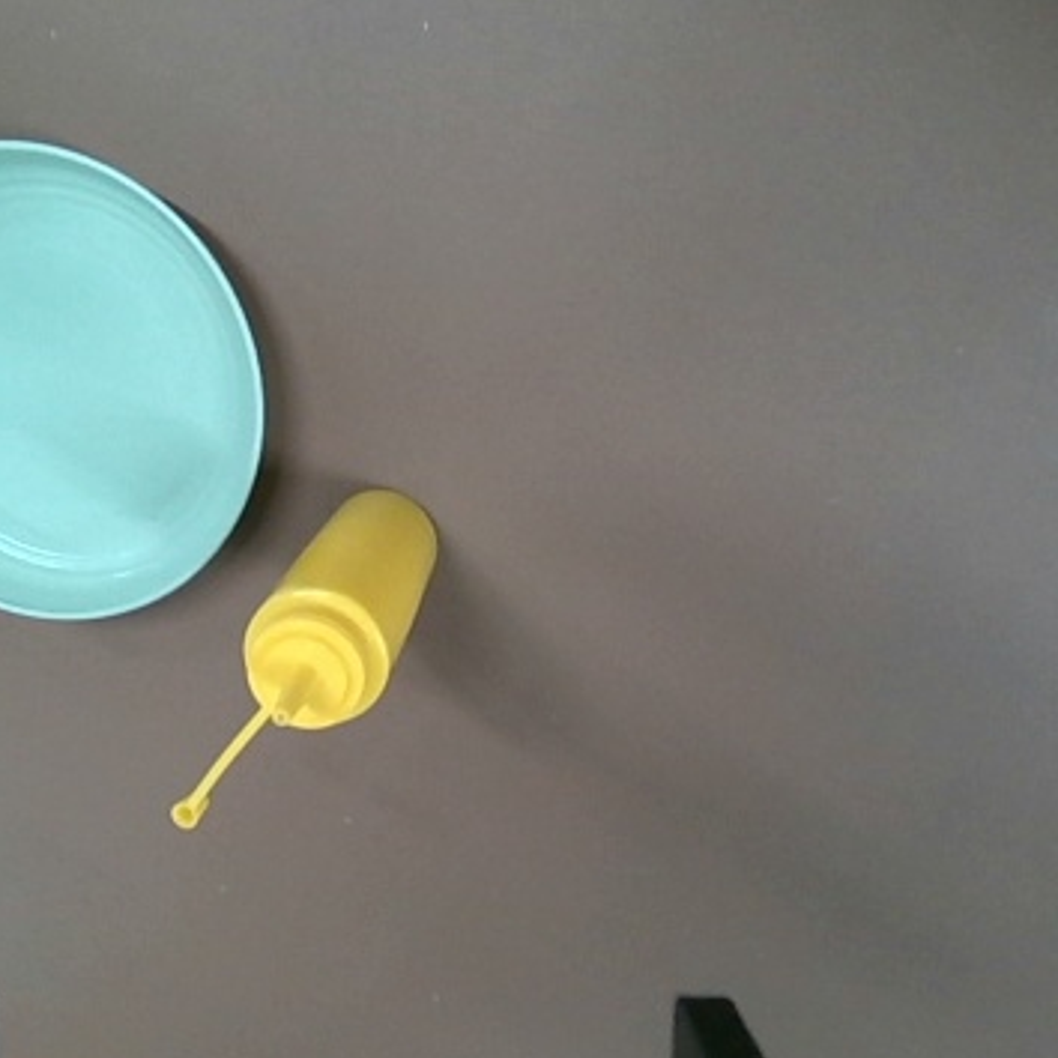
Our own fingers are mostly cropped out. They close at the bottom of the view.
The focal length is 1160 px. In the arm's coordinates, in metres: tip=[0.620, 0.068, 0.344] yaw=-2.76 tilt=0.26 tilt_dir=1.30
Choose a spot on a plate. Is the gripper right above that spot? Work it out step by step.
Plate: pixel (37, 363)
Where the gripper would land: (513, 486)
Error right in the picture ≈ -0.204 m
Error up in the picture ≈ 0.051 m
Picture right, in the arm's axes = (cos(yaw), sin(yaw)) = (cos(-2.76), sin(-2.76)) = (-0.928, -0.372)
Picture up, in the arm's axes = (-sin(yaw), cos(yaw)) = (0.372, -0.928)
Move = error right * picture right + error up * picture up = -0.204 * (-0.928, -0.372) + 0.051 * (0.372, -0.928) = (0.208, 0.029) m
Goal = tip + move = (0.620, 0.068) + (0.208, 0.029) = (0.828, 0.097) m
Length of the move = sqrt(0.208^2 + 0.029^2) = 0.210 m
Lined up (within 0.02 m)? 0.210 >= 0.02, so no
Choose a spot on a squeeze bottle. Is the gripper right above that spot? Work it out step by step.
Squeeze bottle: pixel (330, 632)
Where the gripper would land: (513, 486)
Error right in the picture ≈ -0.048 m
Error up in the picture ≈ -0.016 m
Picture right, in the arm's axes = (cos(yaw), sin(yaw)) = (cos(-2.76), sin(-2.76)) = (-0.928, -0.372)
Picture up, in the arm's axes = (-sin(yaw), cos(yaw)) = (0.372, -0.928)
Move = error right * picture right + error up * picture up = -0.048 * (-0.928, -0.372) + (-0.016) * (0.372, -0.928) = (0.039, 0.033) m
Goal = tip + move = (0.620, 0.068) + (0.039, 0.033) = (0.659, 0.101) m
Length of the move = sqrt(0.039^2 + 0.033^2) = 0.051 m
Lined up (within 0.02 m)? 0.051 >= 0.02, so no
